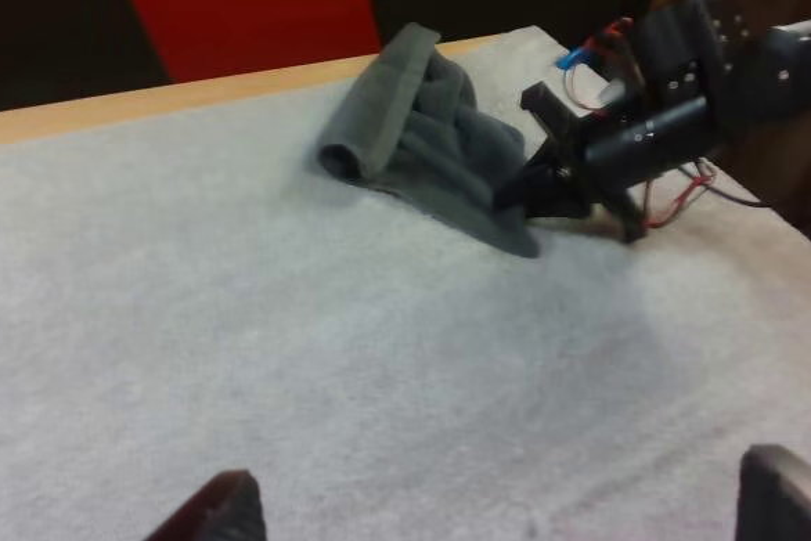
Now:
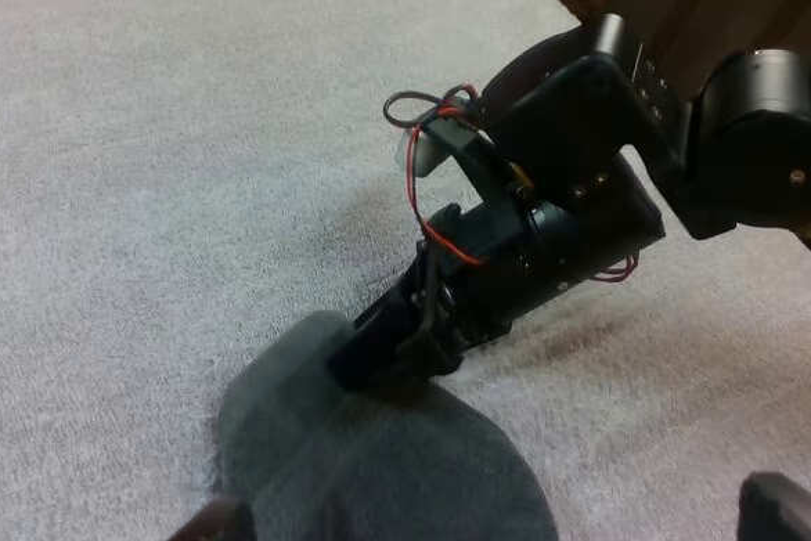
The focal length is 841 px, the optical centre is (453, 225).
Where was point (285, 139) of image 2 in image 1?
[381, 266]
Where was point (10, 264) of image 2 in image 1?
[136, 410]
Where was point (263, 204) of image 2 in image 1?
[364, 331]
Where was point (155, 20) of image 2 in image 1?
[257, 166]
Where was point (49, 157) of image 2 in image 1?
[167, 304]
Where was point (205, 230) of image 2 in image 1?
[311, 361]
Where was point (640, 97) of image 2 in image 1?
moved
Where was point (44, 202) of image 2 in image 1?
[165, 347]
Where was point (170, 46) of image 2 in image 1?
[271, 189]
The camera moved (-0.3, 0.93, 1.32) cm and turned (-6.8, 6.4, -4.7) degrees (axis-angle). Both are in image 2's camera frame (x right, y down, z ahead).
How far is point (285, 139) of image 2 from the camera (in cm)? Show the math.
Same point in image 1: (381, 266)
Lens distortion: small
Corrected for the turn = (381, 266) rotated by (6.8, -6.4, 4.7) degrees = (286, 156)
Disparity in y = 156 − 139 = 17 px
Pixels from centre = 156 − 225 = -69 px
Depth = (focal length × move down − pixels from centre × move ahead) ÷ disparity = (841 × 0.93 − (-69) × 1.32) ÷ 17 = (782.13 − (-91.08)) ÷ 17 = 873.21 ÷ 17 = 51.4 cm
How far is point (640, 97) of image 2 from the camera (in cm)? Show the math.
Same point in image 1: it moved, so can't triangulate
Depth by eye ≈ 30.9 cm
